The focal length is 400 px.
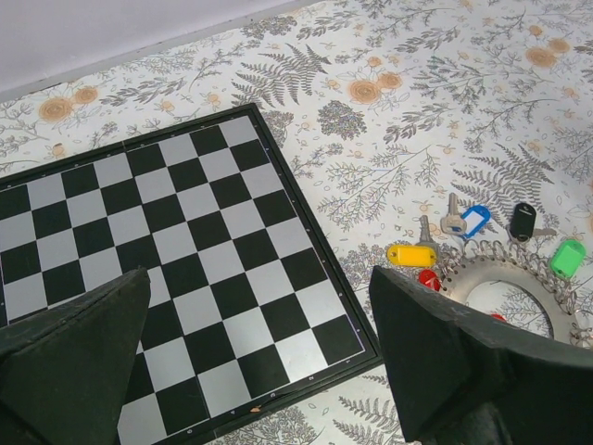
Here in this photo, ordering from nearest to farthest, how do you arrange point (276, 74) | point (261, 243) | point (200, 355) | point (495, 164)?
point (200, 355) < point (261, 243) < point (495, 164) < point (276, 74)

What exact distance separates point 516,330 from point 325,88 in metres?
0.470

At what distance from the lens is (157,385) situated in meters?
0.322

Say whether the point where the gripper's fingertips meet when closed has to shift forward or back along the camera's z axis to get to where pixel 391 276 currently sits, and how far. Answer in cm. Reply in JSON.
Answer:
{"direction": "back", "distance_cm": 1.8}

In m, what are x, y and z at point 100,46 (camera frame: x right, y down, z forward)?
(-0.261, -0.233, 0.508)

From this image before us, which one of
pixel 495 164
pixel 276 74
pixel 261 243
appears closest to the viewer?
pixel 261 243

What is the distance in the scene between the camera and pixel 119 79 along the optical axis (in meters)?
0.497

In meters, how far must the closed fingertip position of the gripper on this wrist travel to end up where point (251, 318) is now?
0.218

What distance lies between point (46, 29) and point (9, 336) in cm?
51.9

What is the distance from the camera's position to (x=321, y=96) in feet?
1.675

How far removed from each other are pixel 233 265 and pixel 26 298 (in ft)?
0.627

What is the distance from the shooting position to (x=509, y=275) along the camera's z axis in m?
0.420

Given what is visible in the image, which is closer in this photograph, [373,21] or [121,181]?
[121,181]

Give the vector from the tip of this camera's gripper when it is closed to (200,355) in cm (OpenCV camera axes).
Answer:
(-6.8, 9.4, 18.7)

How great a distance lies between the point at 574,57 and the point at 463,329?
0.656 meters

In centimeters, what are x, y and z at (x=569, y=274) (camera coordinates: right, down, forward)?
(27.4, 5.3, 42.2)

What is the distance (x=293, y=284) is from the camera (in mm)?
374

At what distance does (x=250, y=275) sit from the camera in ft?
1.223

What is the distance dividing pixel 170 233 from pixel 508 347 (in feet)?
1.147

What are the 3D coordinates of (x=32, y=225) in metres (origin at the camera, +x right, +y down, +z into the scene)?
(-0.262, 0.003, 0.373)

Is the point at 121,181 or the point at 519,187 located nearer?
the point at 121,181

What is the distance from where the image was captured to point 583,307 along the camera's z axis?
413 millimetres

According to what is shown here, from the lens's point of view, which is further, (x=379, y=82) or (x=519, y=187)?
(x=379, y=82)

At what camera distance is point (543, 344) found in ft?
0.264

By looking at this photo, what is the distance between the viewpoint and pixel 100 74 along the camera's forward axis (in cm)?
49.6

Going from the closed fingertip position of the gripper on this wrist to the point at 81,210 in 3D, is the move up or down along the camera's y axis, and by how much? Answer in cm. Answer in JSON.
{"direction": "up", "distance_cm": 3.2}
